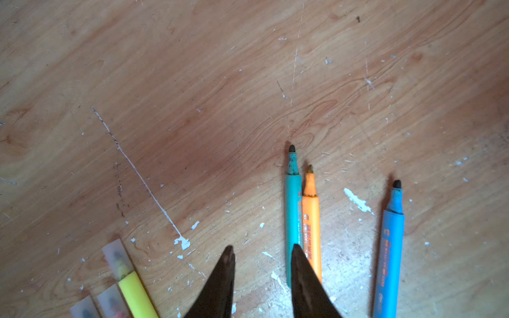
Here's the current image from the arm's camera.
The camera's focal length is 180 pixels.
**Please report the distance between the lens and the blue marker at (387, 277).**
Roughly 148 millimeters.

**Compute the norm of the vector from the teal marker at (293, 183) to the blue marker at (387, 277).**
Roughly 105 millimeters.

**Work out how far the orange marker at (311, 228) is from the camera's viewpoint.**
Roughly 157 millimeters.

